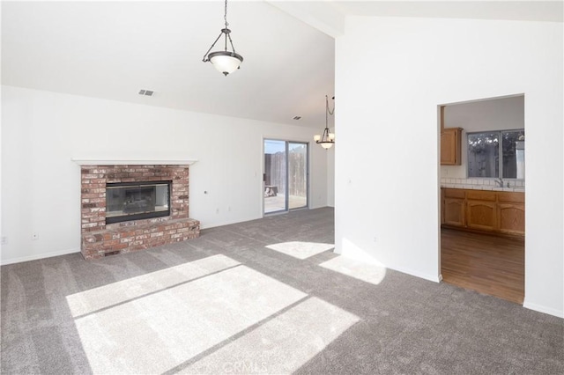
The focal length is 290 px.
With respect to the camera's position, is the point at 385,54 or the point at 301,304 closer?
the point at 301,304

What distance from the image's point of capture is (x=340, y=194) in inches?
175

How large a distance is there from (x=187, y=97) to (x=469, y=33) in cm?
445

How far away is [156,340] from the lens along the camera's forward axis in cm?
233

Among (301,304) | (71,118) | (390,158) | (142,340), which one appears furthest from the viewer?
(71,118)

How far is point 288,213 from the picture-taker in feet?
26.7

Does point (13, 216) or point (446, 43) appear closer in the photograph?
point (446, 43)

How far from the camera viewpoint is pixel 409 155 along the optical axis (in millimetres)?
3656

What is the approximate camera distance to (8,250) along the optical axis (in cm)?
412

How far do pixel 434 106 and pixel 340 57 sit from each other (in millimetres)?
1613

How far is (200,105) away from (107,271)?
11.6ft

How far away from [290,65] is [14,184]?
4573 millimetres

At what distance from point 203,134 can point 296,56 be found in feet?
8.51

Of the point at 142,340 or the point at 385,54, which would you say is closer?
the point at 142,340

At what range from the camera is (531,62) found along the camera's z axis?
274 cm

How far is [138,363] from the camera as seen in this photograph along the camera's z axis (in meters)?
2.06

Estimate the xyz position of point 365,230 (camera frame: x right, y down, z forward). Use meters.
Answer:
(1.20, 0.61, 4.19)

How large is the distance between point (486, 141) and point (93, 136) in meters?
7.37

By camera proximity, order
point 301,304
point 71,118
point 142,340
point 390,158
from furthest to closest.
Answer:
point 71,118 → point 390,158 → point 301,304 → point 142,340

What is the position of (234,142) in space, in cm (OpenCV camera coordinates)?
(-111, -107, 688)

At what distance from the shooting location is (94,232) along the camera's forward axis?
4.63 meters

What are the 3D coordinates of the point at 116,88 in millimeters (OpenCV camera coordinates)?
(-2651, -1591, 4676)

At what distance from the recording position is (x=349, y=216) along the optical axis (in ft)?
14.3
